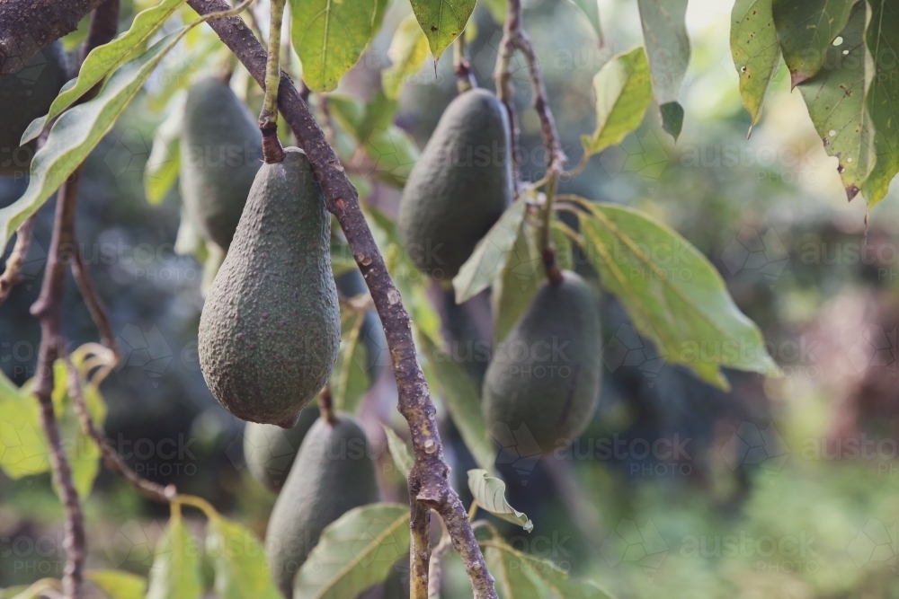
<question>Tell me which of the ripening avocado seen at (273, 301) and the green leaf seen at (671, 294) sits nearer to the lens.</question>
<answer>the ripening avocado</answer>
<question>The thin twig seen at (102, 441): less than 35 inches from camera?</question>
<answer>yes</answer>
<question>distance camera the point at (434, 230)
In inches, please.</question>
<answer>24.1 inches</answer>
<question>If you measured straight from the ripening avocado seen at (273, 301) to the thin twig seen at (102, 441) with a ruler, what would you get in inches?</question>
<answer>10.1 inches</answer>
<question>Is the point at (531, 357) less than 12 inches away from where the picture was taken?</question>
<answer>no</answer>
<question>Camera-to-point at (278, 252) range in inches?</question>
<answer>19.2 inches</answer>
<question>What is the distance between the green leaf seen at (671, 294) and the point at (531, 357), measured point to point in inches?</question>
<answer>4.4 inches</answer>
